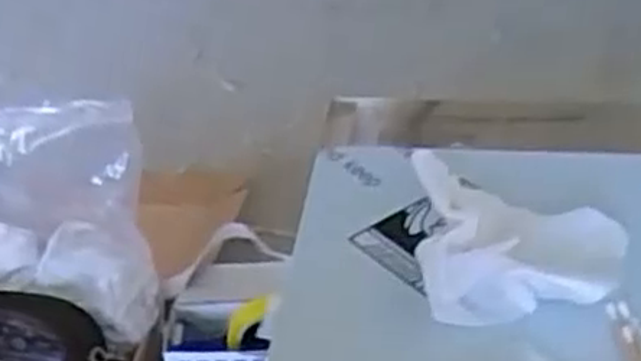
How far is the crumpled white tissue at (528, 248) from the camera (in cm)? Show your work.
Edges: (411, 162), (628, 239)
True size: about 12.7 cm
Size in the image = sqrt((628 - 411)^2 + (239 - 162)^2) = 230 px
Focal length: about 980 px
Distance from the camera = focal length * true size / size in the image = 980 * 12.7 / 230 = 54.1 cm
